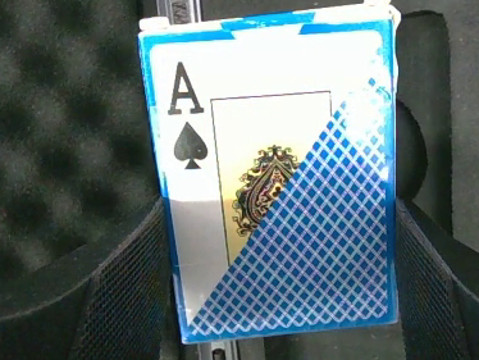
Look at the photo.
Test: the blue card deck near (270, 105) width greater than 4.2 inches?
no
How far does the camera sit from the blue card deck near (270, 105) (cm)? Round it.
The blue card deck near (270, 105) has a depth from the camera of 12 centimetres.
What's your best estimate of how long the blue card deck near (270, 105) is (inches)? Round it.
The longest visible dimension of the blue card deck near (270, 105) is 3 inches.
